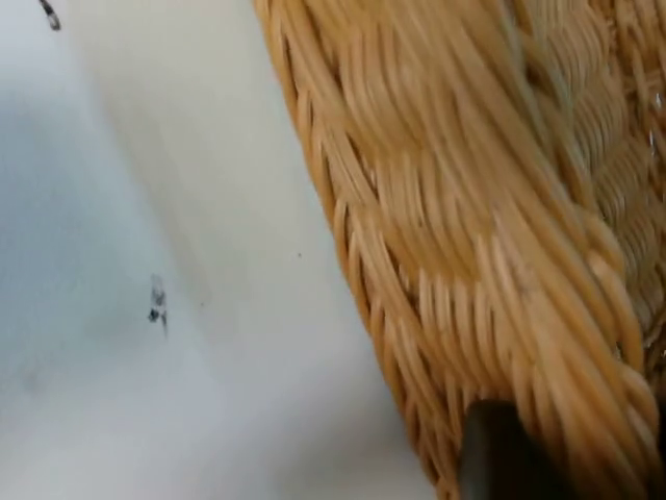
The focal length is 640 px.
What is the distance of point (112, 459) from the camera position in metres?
0.118

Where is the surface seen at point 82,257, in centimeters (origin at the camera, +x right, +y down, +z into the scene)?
(-4.6, -0.1, 11.8)

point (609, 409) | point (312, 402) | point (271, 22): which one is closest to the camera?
point (609, 409)

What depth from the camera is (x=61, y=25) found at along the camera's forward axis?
0.119m

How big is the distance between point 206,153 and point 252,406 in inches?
2.15

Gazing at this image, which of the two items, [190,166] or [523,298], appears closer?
[523,298]

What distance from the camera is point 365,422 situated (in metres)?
0.154

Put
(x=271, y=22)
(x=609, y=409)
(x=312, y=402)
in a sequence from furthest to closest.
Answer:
(x=312, y=402)
(x=271, y=22)
(x=609, y=409)

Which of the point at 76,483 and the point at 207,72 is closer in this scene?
the point at 76,483

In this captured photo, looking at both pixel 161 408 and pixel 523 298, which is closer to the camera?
pixel 523 298

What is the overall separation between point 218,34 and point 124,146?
0.112 feet

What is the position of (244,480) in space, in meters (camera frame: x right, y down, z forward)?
(-0.020, 0.046, 0.135)

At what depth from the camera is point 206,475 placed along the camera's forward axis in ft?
0.427

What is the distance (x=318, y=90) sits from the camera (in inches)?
4.70

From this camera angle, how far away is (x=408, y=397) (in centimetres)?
13.9

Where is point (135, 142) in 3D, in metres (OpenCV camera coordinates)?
(-0.039, -0.023, 0.126)

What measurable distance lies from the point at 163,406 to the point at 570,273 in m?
0.079

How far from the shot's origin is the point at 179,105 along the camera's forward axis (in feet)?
0.432

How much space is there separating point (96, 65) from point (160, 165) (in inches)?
0.85

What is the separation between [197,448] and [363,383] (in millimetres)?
44

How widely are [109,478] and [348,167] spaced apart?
0.072 meters

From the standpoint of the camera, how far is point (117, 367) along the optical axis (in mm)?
119

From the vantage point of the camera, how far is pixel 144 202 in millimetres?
126
